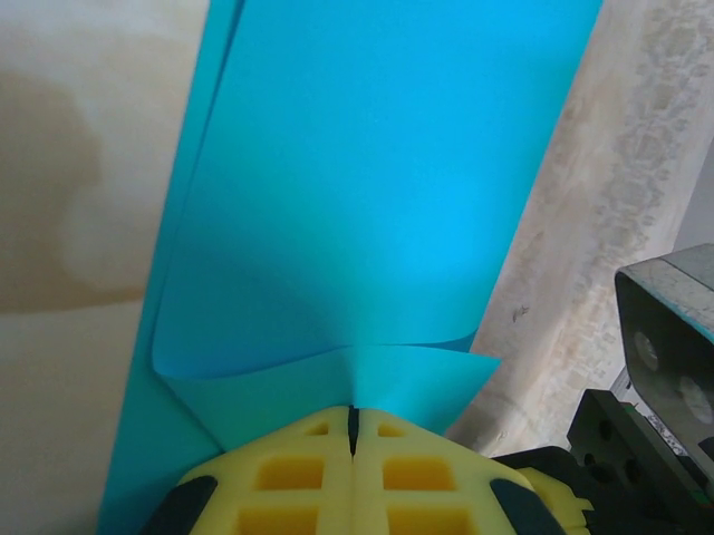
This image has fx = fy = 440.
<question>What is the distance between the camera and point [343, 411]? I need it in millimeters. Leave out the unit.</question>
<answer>87</answer>
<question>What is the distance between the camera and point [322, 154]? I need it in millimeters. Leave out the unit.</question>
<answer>68</answer>
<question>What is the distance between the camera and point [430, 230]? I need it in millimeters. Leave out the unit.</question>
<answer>97</answer>
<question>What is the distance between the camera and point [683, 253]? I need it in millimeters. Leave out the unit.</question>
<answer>104</answer>
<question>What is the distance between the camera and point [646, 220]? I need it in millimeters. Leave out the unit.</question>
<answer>300</answer>
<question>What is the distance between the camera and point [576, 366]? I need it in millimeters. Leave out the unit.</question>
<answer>277</answer>
